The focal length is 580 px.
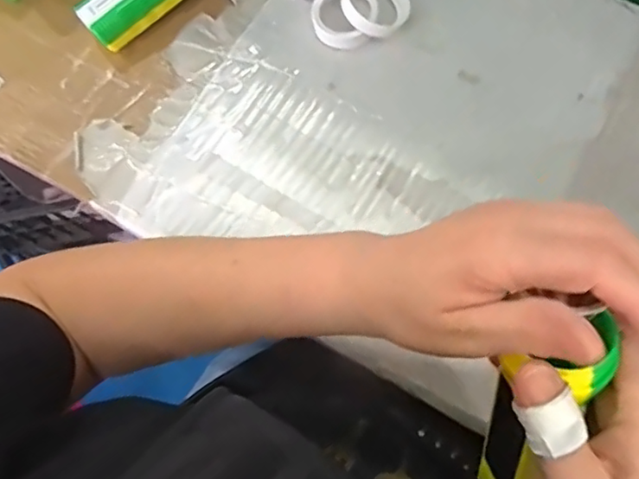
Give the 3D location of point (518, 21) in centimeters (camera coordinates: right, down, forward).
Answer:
(15.7, -17.3, 43.3)

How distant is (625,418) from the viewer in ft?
0.772

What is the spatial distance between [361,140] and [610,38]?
0.210m

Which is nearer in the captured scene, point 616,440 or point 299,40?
point 616,440

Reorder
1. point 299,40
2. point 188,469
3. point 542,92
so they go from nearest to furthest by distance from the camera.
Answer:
point 188,469 < point 542,92 < point 299,40

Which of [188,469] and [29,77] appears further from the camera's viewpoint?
[29,77]

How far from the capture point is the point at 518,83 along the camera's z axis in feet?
1.391

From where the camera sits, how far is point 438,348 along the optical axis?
24.8 cm

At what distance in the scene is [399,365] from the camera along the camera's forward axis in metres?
0.381

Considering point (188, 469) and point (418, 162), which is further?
point (418, 162)

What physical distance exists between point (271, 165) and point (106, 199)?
12.4cm

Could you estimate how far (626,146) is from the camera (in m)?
0.390

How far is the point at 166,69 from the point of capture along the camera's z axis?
0.477 m

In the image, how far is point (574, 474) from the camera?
230 millimetres

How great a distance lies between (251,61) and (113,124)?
0.381ft

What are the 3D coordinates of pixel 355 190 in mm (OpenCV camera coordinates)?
(28, -36, 423)

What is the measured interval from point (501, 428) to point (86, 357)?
0.226 meters

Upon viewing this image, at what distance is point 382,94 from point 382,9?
0.235 ft

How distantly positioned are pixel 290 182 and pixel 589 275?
0.258 m

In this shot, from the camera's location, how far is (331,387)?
0.459 metres

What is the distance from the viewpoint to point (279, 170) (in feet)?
1.422

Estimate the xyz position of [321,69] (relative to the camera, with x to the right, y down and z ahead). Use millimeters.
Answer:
(2, -135, 454)

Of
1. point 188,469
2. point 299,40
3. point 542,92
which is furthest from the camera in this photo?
point 299,40
